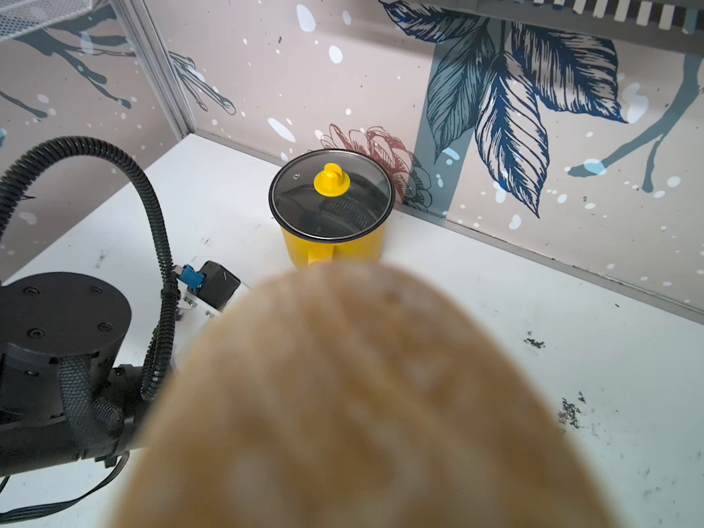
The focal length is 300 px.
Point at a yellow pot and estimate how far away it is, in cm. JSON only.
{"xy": [331, 190], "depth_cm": 40.2}
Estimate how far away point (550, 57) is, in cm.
36.3
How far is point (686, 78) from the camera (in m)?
0.324
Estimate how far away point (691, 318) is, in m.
0.470
